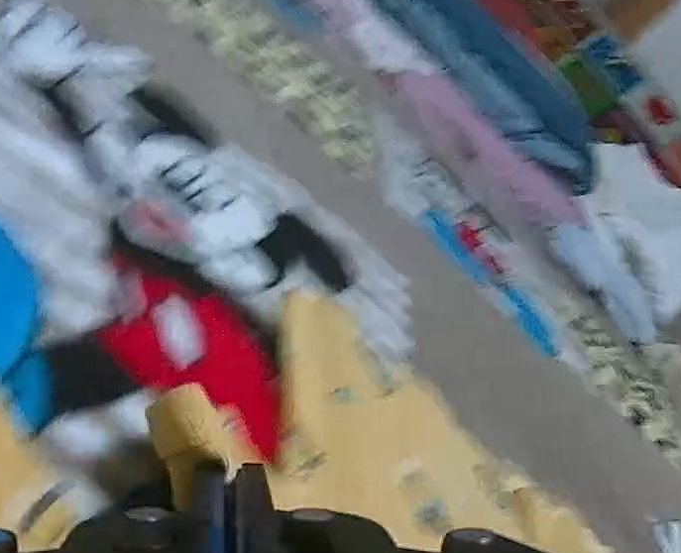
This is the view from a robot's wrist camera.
Query: Need to know the nearer one: the yellow garment at (190, 430) or the spot at pixel (212, 391).
Result: Of the yellow garment at (190, 430) and the spot at pixel (212, 391), the camera is closer to the yellow garment at (190, 430).
Query: camera to the spot at pixel (454, 208) distance pls
Result: The range from the camera to the spot at pixel (454, 208) is 81.7 cm.
Query: What's the depth of the spot at pixel (259, 392) in this frame?
Result: The depth of the spot at pixel (259, 392) is 27.6 cm.
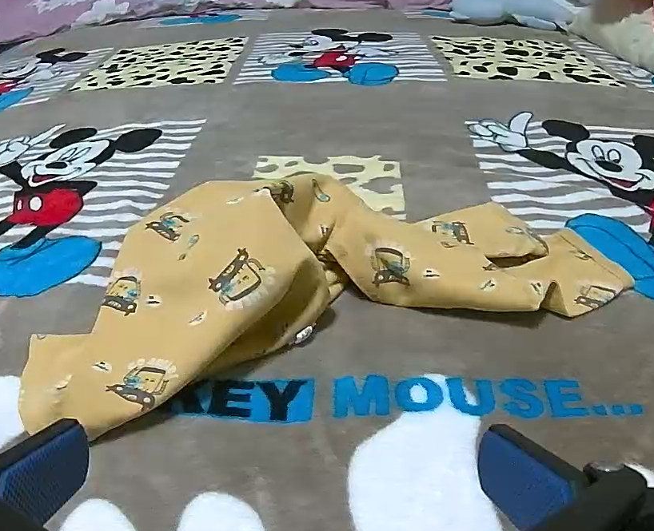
Query: Need to know the nearer one: the brown cartoon-mouse blanket at (451, 465) or the spot at pixel (631, 88).
Result: Of the brown cartoon-mouse blanket at (451, 465) and the spot at pixel (631, 88), the camera is closer to the brown cartoon-mouse blanket at (451, 465).
Query: camera to the spot at pixel (532, 421) distance pls
Result: The range from the camera to the spot at pixel (532, 421) is 31.6 cm.
Query: What's the depth of the spot at pixel (1, 65) in this frame?
Result: The depth of the spot at pixel (1, 65) is 112.6 cm.
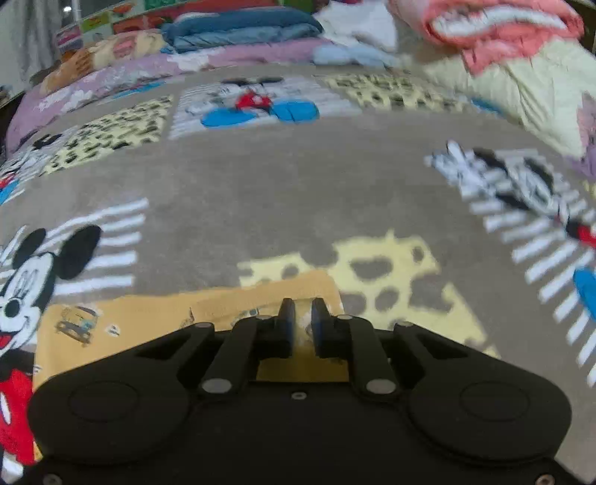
Query: Need to know the nearer one: the grey cartoon-mouse blanket at (260, 194) or the spot at pixel (289, 238).
Result: Of the grey cartoon-mouse blanket at (260, 194) and the spot at pixel (289, 238), the camera is closer to the spot at pixel (289, 238).
Query: camera to the spot at pixel (322, 253) distance pls
Result: The range from the camera to the spot at pixel (322, 253) is 20.0 cm.
Query: What's the depth of the spot at pixel (205, 150) in this frame?
Result: The depth of the spot at pixel (205, 150) is 31.7 cm.
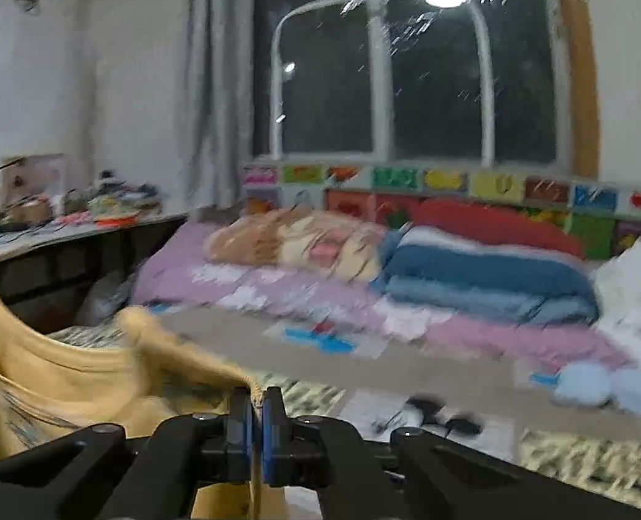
Query: Need to know the nearer one: the cartoon-patterned bedspread at (588, 464) or the grey curtain at (214, 39).
Result: Of the cartoon-patterned bedspread at (588, 464) and the grey curtain at (214, 39), the camera is closer to the cartoon-patterned bedspread.
Query: camera to the spot at pixel (431, 132) distance pls
Result: The range from the camera to the spot at pixel (431, 132) is 152.8 cm.
Query: What's the depth of the spot at pixel (84, 252) in this frame?
Result: The depth of the spot at pixel (84, 252) is 216.3 cm.
